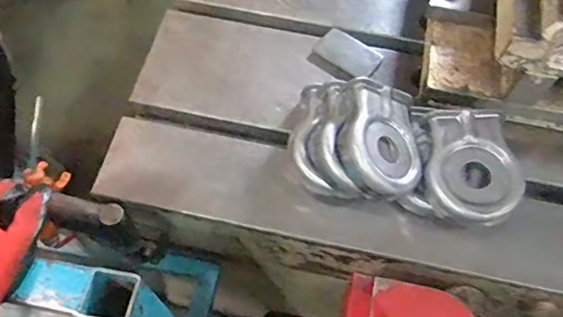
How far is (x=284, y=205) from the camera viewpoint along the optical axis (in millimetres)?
590

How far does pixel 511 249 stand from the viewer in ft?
1.832

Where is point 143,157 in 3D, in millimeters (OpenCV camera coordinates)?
(-160, -1, 586)

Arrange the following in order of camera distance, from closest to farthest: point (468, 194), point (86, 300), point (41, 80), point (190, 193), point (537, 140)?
point (86, 300) → point (468, 194) → point (190, 193) → point (537, 140) → point (41, 80)

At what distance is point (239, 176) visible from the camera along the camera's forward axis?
599 mm

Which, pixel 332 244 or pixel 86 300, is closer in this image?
pixel 86 300

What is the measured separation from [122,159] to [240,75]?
187 millimetres

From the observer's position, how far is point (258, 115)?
0.637 metres

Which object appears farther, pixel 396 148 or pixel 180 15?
pixel 180 15

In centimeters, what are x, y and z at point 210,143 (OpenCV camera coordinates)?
(-8.5, -1.8, 60.6)

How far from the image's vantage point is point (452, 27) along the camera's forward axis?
0.654 meters

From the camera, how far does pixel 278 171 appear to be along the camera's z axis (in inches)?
23.73

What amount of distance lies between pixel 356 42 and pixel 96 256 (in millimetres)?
528

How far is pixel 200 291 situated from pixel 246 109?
1.079ft

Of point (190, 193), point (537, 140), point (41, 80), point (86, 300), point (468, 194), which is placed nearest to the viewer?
point (86, 300)

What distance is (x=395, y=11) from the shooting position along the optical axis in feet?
2.315

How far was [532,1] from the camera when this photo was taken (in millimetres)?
539

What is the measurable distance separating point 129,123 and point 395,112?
0.322 m

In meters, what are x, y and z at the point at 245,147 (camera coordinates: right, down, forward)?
(-0.043, -0.013, 0.612)

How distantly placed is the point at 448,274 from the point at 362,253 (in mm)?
97

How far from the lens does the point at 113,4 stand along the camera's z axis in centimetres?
207.4

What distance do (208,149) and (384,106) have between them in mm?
211

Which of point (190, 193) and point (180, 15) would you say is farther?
point (180, 15)
